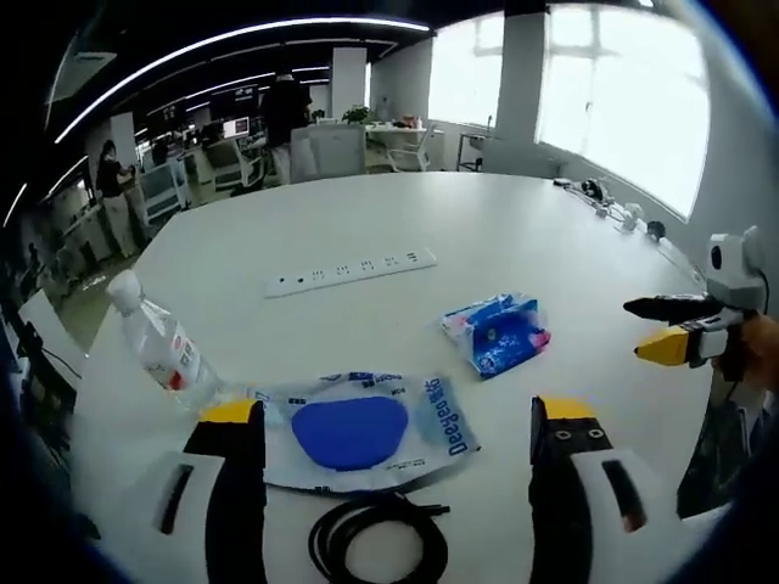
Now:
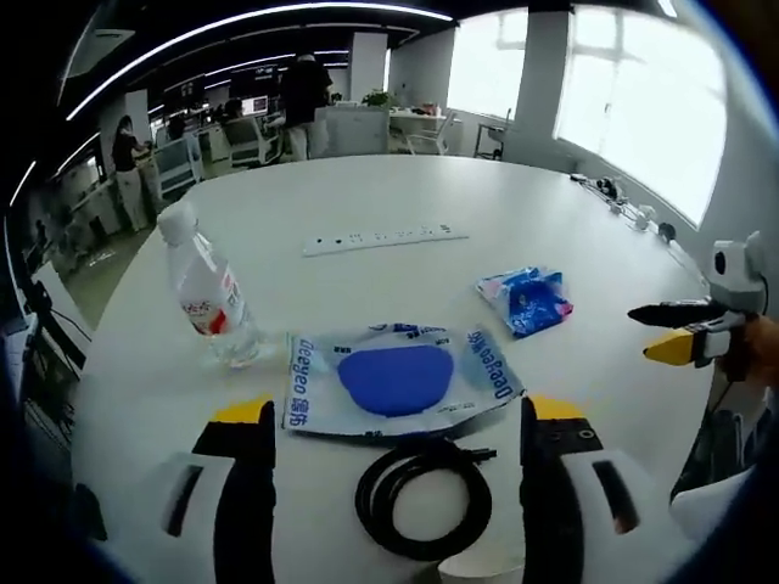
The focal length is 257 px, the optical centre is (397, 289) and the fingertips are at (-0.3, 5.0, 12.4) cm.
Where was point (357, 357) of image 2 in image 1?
[310, 409]
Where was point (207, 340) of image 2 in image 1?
[171, 393]
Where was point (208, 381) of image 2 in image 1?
[179, 428]
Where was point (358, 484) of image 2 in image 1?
[311, 531]
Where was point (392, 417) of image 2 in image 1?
[342, 472]
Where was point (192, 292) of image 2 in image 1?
[149, 355]
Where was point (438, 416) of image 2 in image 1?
[387, 474]
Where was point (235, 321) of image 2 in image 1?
[191, 378]
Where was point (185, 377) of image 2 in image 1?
[160, 424]
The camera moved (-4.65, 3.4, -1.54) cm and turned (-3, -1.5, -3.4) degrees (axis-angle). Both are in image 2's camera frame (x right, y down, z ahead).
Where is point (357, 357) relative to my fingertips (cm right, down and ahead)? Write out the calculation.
Match in image 1: (310, 409)
Lens distortion: too large to triangulate
Estimated depth ~ 24.6 cm
Right of the camera ~ -3.9 cm
Down from the camera ~ 6.7 cm
Offset = (right, down, depth) - fingertips = (-3.9, 6.7, 24.6) - (-0.3, 5.0, 12.4) = (-3.6, 1.7, 12.2) cm
Would the fingertips close on that exact spot? no
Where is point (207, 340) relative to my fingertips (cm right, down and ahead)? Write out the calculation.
Match in image 1: (171, 393)
Lens distortion: too large to triangulate
Estimated depth ~ 19.1 cm
Right of the camera ~ -17.9 cm
Down from the camera ~ 4.8 cm
Offset = (right, down, depth) - fingertips = (-17.9, 4.8, 19.1) - (-0.3, 5.0, 12.4) = (-17.6, -0.2, 6.7) cm
Would the fingertips close on that exact spot? no
